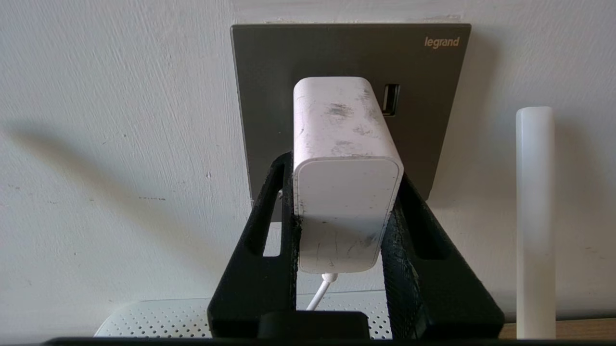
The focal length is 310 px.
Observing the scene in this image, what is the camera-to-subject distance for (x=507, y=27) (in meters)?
0.121

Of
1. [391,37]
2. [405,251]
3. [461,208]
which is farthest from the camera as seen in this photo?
[461,208]

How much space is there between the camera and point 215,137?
142mm

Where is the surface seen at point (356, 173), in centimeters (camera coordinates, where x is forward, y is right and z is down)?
(8.9, 1.3, -0.1)

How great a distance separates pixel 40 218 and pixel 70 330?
96 millimetres

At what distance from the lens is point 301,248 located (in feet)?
0.362

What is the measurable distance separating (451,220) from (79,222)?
0.648 feet

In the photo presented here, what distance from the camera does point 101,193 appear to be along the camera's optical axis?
157 mm

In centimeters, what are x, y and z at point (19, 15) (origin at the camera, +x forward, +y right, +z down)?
(11.8, -10.9, -6.1)

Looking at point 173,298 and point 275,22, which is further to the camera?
point 173,298

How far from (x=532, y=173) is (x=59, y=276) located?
0.254 meters

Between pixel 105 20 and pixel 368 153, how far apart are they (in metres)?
0.112

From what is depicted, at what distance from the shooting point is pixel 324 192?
9.3cm

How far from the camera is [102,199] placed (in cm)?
15.8

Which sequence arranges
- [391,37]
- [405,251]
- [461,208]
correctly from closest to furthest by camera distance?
[405,251] → [391,37] → [461,208]

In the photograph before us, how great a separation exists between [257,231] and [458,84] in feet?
0.341

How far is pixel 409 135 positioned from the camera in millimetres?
135

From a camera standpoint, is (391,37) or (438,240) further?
(391,37)

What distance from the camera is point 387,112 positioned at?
0.130 meters

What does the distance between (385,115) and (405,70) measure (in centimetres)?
1.9

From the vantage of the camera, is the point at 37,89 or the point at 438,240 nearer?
the point at 438,240

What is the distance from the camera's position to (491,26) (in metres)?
0.121

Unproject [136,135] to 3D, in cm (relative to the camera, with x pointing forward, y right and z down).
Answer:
(14.1, -7.8, -1.9)
